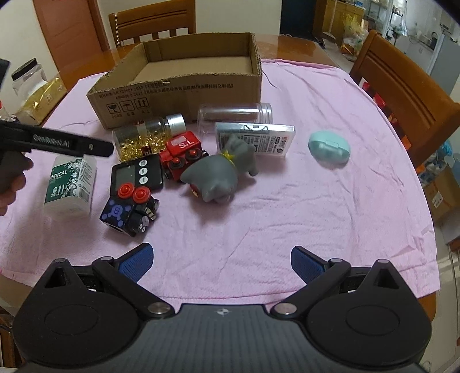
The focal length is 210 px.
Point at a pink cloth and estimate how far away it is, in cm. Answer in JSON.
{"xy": [287, 201], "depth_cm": 22.6}
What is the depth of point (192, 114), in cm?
28.0
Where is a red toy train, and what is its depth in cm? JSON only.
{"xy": [182, 152], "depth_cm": 23.4}
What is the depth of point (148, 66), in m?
0.40
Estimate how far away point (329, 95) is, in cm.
33.0
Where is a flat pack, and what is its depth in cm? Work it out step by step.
Position in the image: (256, 138)
Edges: (215, 135), (292, 141)
Span in the image = √((292 − 215)² + (141 − 135)²) = 77 px
Real span ≈ 8.6 cm
Depth = focal length × real span / span in the image = 210 × 8.6 / 77 = 23.5 cm
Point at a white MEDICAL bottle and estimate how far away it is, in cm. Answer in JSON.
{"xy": [70, 186], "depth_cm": 19.9}
